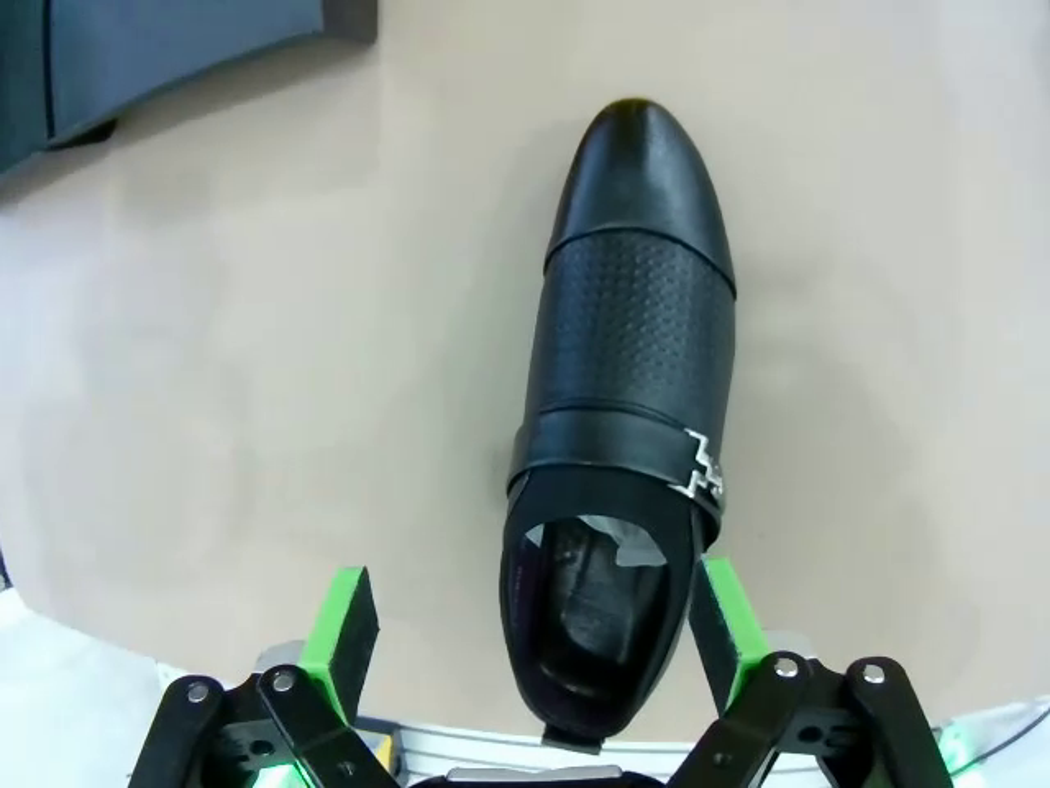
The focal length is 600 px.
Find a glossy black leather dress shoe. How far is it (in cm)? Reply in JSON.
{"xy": [614, 485], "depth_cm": 20.3}
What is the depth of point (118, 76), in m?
0.248
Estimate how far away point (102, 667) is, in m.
1.302
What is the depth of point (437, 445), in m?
0.306
